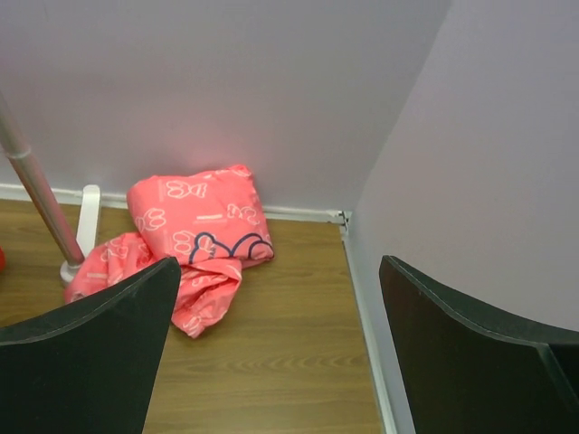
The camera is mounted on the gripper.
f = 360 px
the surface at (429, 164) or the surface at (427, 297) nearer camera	The surface at (427, 297)
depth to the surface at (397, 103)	61.1 cm
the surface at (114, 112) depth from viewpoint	57.5 cm
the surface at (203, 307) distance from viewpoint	52.3 cm
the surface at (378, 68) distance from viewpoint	56.0 cm
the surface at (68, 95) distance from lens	54.6 cm
